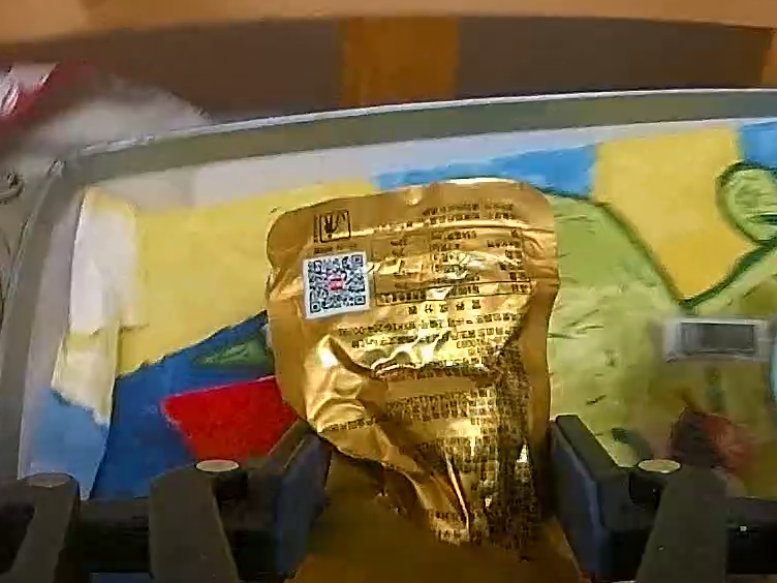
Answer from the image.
I'd like the distance from the camera to the gold packet at (409, 304).
[A] 9.9 cm
[B] 6.3 cm
[C] 15.4 cm
-> C
What's the actual width across the gold packet at (409, 304)?
[A] 1.7 cm
[B] 3.7 cm
[C] 2.5 cm
[D] 5.4 cm
-> D
